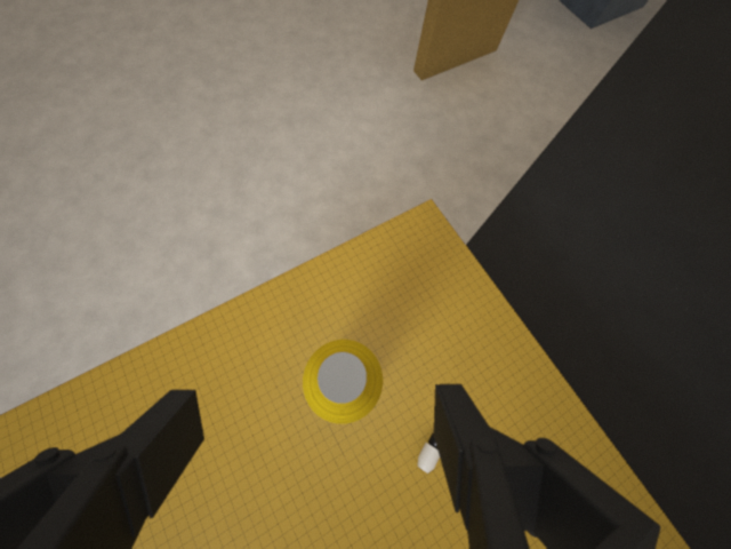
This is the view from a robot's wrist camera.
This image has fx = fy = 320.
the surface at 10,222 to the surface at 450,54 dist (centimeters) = 172
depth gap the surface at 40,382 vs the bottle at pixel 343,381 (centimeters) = 70
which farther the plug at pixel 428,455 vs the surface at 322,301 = surface at 322,301
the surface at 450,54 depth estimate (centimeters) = 132
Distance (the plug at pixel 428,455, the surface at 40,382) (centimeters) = 114
